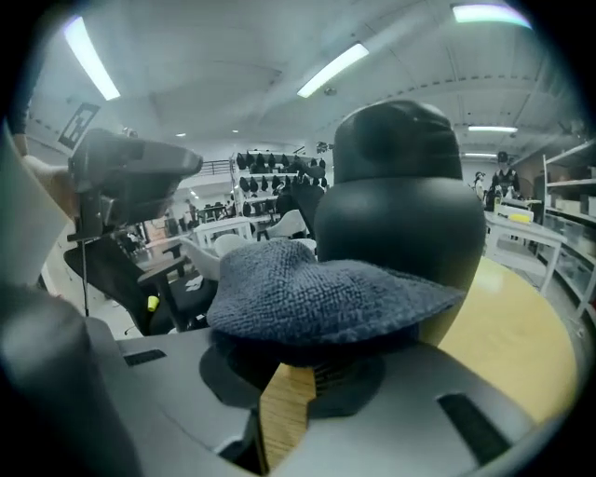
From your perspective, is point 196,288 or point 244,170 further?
point 244,170

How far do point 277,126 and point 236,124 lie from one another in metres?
0.999

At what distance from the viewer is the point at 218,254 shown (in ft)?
1.521

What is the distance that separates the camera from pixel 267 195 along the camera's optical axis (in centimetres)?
258.9

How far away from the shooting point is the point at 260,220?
2564mm

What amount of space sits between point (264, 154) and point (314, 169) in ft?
5.884

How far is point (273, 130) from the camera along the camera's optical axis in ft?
9.614

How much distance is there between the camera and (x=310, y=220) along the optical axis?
98.1 centimetres

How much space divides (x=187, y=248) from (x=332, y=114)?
3.905 metres

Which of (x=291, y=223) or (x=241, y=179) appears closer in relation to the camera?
(x=291, y=223)

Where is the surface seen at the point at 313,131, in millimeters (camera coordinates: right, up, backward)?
(421, 3138, -3361)

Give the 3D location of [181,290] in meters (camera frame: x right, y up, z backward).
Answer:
(-0.756, -0.301, -0.735)

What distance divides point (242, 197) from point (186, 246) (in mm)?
1883

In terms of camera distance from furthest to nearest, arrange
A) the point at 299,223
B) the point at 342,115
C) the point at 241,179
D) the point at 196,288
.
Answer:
the point at 342,115, the point at 241,179, the point at 299,223, the point at 196,288

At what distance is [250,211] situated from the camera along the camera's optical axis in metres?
2.406

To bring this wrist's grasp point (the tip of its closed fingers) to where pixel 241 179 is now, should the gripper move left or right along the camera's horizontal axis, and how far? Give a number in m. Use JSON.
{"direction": "left", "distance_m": 0.957}

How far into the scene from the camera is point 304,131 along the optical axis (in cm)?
331.4

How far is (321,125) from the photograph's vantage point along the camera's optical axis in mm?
3140

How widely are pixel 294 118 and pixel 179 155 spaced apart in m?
3.920

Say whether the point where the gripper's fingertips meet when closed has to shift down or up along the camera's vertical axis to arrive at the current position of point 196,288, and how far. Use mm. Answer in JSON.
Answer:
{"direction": "down", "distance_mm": 220}

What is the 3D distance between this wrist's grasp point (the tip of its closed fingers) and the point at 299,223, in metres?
1.369

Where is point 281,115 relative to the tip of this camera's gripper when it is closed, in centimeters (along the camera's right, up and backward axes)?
(-36.7, 294.2, -242.1)

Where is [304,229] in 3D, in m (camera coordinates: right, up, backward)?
(0.061, 0.126, -1.286)

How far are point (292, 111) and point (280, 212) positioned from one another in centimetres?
238.7

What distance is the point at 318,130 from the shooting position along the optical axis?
3384 mm

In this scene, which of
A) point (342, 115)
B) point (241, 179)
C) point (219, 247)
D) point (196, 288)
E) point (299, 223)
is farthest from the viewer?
point (342, 115)
